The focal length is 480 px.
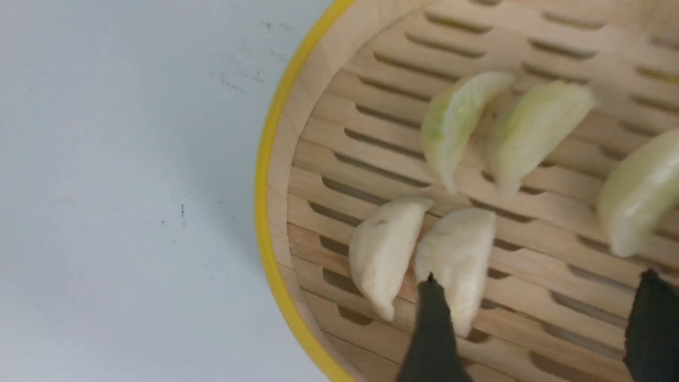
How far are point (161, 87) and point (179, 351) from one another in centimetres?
15.8

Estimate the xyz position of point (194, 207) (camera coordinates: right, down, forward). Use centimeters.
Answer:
(-8.5, 0.4, 27.8)

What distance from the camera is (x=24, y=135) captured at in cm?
31.3

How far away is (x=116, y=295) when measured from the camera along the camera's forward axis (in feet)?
0.920

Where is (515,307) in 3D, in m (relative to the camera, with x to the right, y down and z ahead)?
(0.079, 0.049, 0.219)

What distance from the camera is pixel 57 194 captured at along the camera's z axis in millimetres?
300

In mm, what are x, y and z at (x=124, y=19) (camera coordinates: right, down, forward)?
(-141, -118, 315)

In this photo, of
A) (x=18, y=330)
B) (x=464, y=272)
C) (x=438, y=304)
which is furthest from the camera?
(x=18, y=330)

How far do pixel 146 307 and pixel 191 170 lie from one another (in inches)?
3.25

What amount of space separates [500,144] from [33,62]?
0.306 metres

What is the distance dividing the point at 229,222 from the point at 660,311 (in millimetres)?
212

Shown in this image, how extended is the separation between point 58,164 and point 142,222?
7.2 cm

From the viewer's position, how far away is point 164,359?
0.269 metres

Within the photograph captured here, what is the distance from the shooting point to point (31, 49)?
327 millimetres

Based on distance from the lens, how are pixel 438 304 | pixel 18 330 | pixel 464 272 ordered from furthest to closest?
pixel 18 330
pixel 464 272
pixel 438 304

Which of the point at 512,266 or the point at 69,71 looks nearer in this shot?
the point at 512,266

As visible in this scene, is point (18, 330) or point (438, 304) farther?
point (18, 330)

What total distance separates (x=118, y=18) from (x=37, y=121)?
8.5cm

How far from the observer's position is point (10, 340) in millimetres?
289

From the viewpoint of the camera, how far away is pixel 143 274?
0.917ft

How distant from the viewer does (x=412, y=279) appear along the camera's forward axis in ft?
0.745

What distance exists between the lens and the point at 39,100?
31.6 cm
